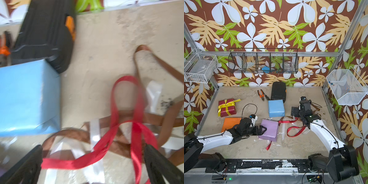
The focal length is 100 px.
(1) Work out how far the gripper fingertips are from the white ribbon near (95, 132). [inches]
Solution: Approximately 5.6 inches.
